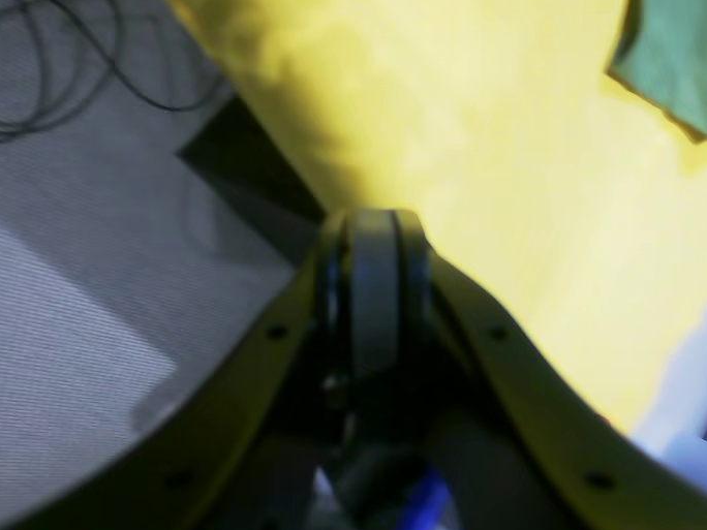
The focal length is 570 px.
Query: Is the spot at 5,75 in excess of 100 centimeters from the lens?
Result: no
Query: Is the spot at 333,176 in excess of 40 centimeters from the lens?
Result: no
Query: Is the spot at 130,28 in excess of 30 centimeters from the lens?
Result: yes
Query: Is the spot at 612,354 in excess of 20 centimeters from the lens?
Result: yes
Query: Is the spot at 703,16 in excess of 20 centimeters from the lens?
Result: yes
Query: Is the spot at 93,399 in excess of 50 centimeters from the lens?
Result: yes
